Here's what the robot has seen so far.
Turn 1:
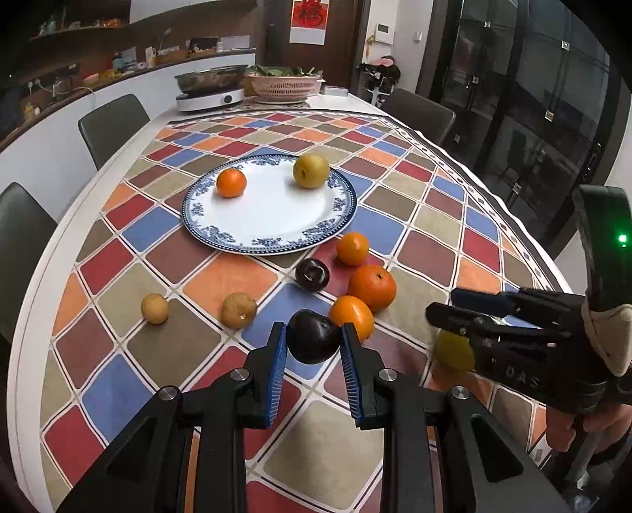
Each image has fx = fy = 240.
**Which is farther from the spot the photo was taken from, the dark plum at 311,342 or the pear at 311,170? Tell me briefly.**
The pear is further.

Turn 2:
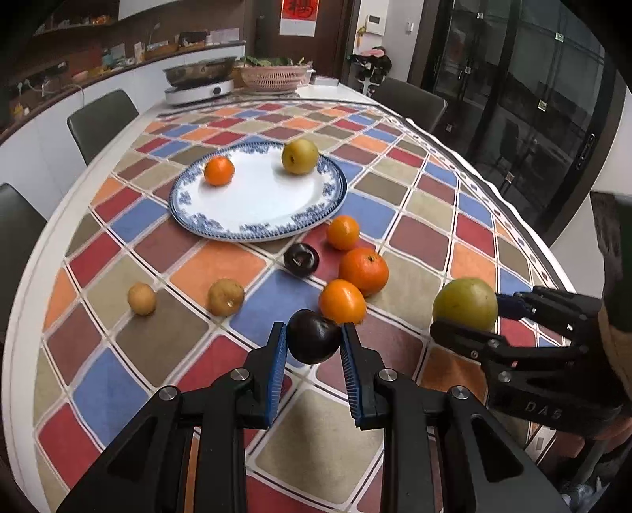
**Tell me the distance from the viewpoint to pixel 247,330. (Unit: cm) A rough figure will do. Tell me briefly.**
Somewhere near 17 cm.

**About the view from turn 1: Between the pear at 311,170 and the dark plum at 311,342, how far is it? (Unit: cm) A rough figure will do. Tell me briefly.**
Close to 24 cm.

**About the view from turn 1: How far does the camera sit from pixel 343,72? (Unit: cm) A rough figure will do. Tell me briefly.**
181 cm from the camera.

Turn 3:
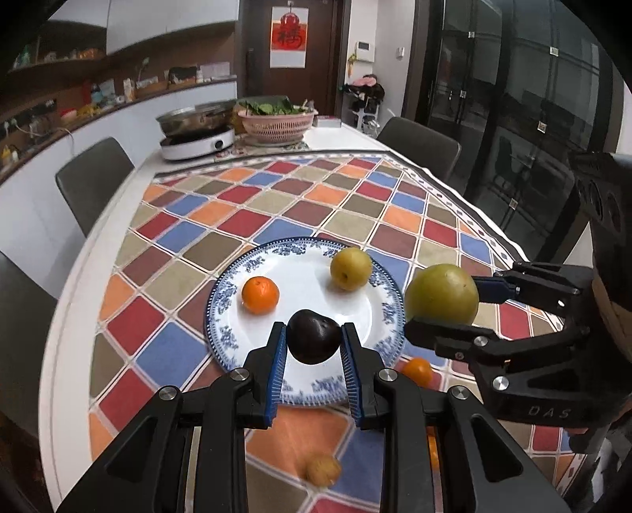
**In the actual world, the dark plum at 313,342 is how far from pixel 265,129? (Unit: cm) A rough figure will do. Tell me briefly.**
About 67 cm, straight-line.

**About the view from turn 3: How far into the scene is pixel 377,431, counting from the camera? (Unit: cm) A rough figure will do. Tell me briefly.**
It's about 17 cm away.

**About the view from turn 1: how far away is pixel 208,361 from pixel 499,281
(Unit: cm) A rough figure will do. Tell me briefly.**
roughly 34 cm

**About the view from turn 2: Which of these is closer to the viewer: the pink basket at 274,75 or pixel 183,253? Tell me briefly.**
pixel 183,253

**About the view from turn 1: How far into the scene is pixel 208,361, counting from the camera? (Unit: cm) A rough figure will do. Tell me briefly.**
Close to 16 cm.

